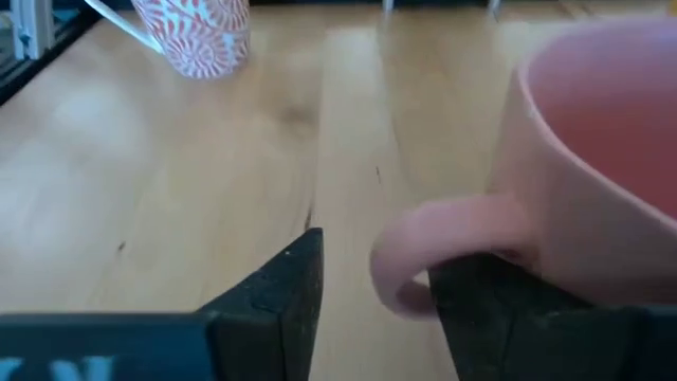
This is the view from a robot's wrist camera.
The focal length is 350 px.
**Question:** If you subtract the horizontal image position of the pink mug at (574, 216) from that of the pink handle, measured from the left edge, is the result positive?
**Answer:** no

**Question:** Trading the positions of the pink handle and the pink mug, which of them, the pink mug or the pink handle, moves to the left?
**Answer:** the pink mug

